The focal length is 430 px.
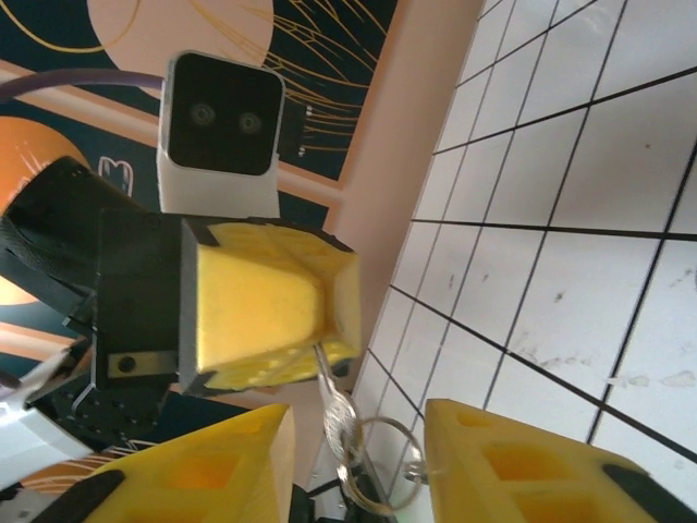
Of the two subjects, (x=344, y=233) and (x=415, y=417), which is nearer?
(x=415, y=417)

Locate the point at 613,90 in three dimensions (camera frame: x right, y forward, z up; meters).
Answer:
(0.190, 0.305, 0.125)

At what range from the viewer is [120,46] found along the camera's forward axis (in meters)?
0.596

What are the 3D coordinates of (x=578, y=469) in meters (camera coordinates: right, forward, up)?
(0.033, 0.062, -0.029)

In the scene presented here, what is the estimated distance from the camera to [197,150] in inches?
6.49

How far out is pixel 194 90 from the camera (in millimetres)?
159

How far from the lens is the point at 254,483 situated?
6.0 centimetres

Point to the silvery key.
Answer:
(335,409)

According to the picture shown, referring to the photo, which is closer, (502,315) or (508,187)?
(502,315)

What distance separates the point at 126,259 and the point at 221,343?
7.2 centimetres

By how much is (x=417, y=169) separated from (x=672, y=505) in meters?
0.641

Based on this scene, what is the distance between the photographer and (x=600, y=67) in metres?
0.327

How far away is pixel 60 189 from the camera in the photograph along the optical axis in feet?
0.671

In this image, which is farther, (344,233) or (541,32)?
(344,233)

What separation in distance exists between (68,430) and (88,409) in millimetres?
31

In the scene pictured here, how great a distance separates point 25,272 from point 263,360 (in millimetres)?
182

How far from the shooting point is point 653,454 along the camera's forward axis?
205mm

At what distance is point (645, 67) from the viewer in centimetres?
28.4
